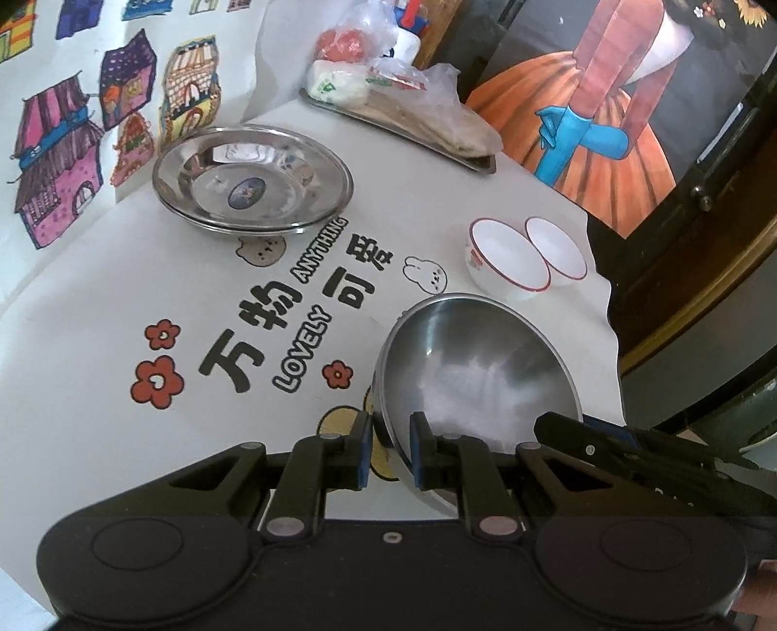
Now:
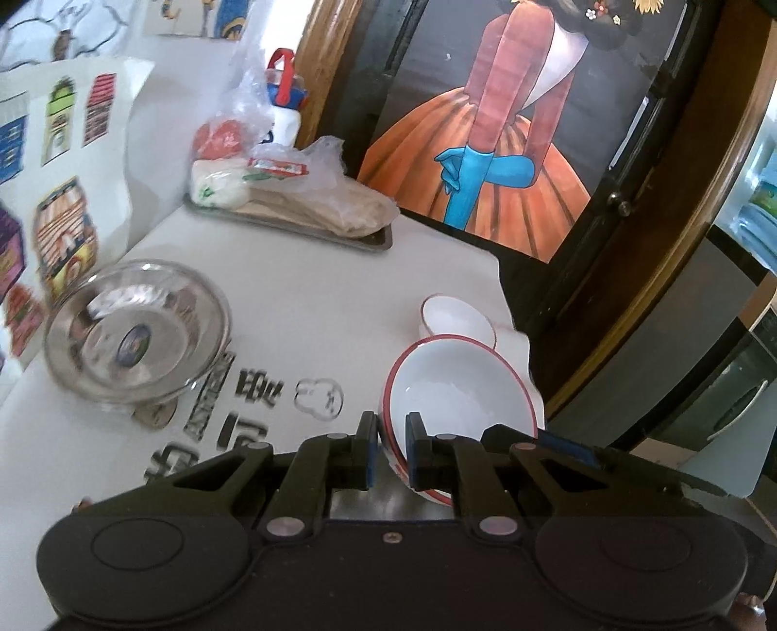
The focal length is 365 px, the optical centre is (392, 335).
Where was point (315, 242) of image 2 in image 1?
[425, 152]
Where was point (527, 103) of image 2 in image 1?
[630, 80]
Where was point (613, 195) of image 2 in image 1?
[697, 188]
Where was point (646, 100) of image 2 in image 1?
[741, 105]
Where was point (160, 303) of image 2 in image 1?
[279, 164]
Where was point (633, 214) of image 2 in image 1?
[713, 212]
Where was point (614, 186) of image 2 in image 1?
[699, 180]
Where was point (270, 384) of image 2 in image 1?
[380, 251]
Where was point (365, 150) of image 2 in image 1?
[470, 91]
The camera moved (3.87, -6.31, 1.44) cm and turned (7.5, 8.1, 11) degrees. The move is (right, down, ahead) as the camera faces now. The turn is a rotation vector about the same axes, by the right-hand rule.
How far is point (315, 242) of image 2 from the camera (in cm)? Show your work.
In image 1: (425, 152)
Lens distortion: too large to triangulate
Depth by eye ≈ 46.6 cm
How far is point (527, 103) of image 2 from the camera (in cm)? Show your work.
In image 1: (630, 80)
Lens distortion: too large to triangulate
Depth by eye ≈ 69.6 cm
